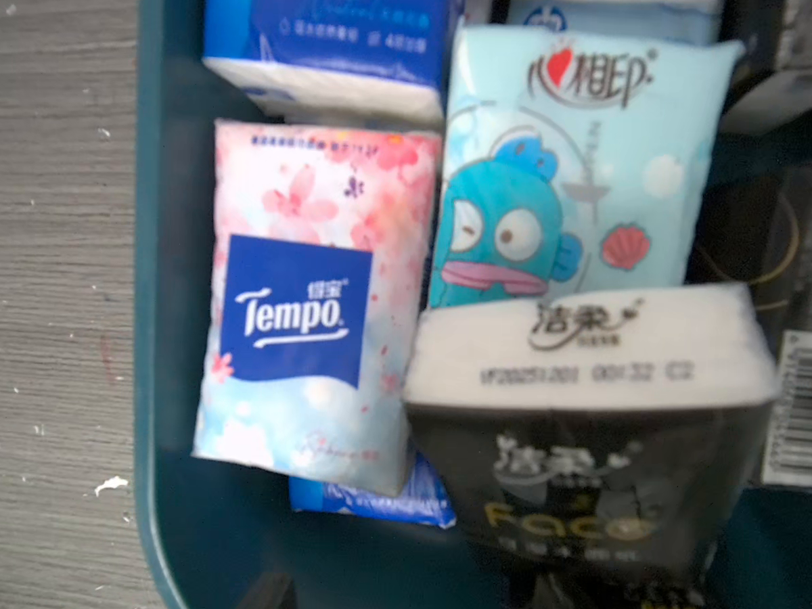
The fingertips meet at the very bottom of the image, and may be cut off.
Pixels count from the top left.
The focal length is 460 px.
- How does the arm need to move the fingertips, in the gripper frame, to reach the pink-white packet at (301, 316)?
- Left: 1.1 inches / up: 1.9 inches / forward: 1.0 inches
